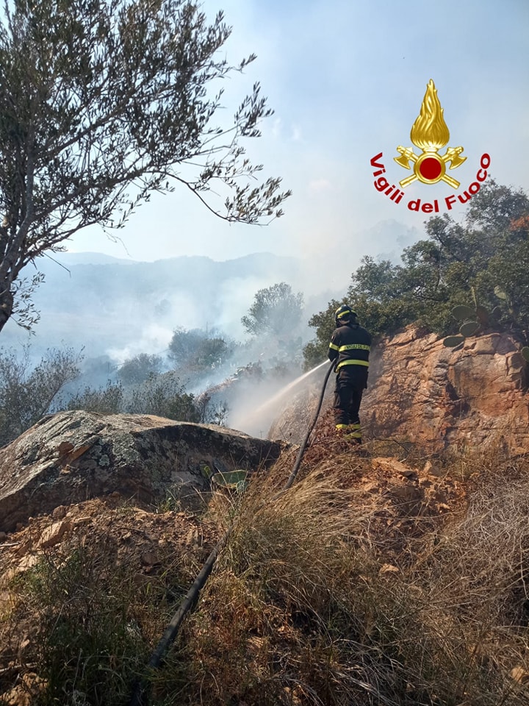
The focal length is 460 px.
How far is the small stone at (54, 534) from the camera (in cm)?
344.3
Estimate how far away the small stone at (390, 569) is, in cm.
339.5
